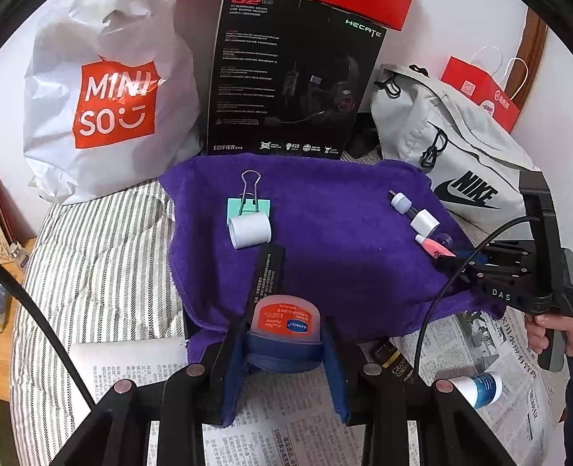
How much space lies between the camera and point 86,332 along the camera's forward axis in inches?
5.38

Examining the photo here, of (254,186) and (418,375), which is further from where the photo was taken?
(254,186)

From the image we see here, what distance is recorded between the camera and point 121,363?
127 mm

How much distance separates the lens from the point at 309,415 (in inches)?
5.36

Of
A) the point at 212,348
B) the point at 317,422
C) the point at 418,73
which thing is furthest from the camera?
the point at 418,73

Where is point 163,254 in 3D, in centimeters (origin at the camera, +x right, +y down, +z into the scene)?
(-11.2, 1.7, 20.4)

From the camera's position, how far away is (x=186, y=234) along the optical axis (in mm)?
181

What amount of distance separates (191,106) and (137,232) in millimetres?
154

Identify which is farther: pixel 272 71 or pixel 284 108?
pixel 284 108

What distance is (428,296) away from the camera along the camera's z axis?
8.81 inches

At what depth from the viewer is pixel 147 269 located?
19.0cm

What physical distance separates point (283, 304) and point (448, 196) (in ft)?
1.199

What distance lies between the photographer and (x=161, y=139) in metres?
0.226

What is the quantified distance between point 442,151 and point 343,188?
0.172 metres

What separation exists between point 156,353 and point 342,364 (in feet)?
0.444

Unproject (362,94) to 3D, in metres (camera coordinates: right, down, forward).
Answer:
(0.108, -0.201, 0.302)

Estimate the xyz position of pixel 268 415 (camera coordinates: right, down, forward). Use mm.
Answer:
(-12, 121, 132)

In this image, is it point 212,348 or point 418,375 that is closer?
point 212,348

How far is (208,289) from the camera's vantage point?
0.175 metres

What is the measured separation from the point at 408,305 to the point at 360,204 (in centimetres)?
14.3

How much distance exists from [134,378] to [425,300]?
0.269 meters

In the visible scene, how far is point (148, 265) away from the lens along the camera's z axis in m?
0.193

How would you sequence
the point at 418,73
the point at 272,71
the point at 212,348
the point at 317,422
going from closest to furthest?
the point at 212,348
the point at 317,422
the point at 272,71
the point at 418,73
